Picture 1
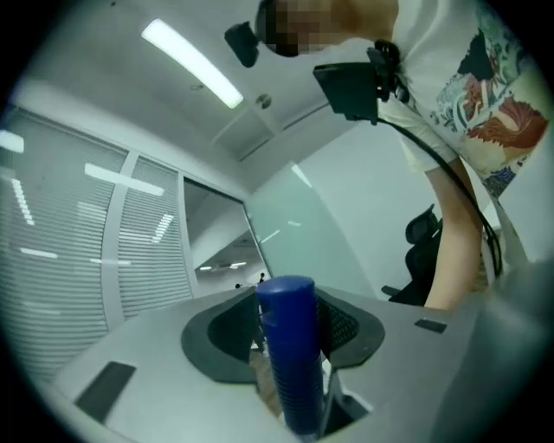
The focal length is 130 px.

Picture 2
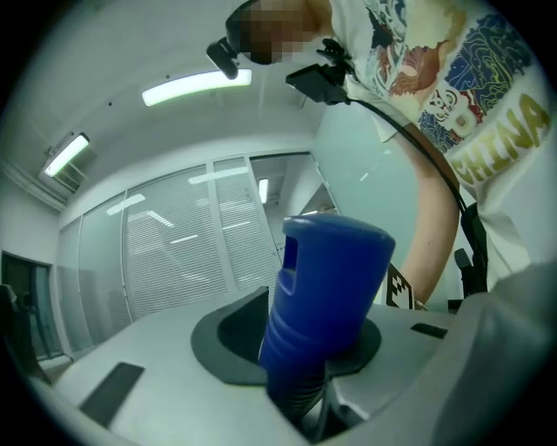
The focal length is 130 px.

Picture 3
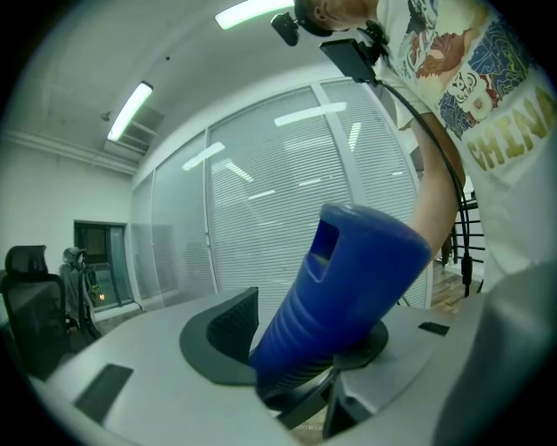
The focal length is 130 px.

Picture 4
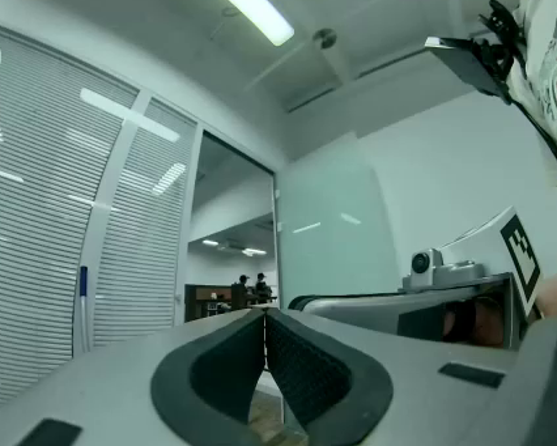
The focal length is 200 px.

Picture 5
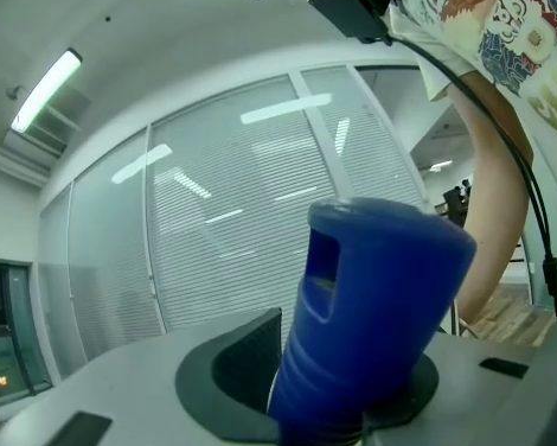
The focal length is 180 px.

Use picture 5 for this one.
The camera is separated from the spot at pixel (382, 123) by 3.2 feet.
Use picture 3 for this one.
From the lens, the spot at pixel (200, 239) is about 3.7 feet away.
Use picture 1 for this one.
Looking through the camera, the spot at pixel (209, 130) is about 6.1 feet away.
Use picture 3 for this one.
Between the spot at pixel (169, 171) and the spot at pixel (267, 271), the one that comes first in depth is the spot at pixel (267, 271).
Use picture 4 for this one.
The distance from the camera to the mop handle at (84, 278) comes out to 2.0 feet.
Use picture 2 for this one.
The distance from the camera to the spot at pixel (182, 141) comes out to 4.8 feet.
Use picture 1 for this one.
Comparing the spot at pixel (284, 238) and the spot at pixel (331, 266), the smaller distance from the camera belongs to the spot at pixel (331, 266).
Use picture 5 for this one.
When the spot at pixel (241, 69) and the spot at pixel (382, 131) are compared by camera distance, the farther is the spot at pixel (241, 69).
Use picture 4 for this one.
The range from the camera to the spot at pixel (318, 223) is 5.6 feet.
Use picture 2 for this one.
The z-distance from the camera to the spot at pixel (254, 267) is 4.0 feet.
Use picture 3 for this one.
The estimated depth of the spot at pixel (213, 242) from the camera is 3.6 feet.
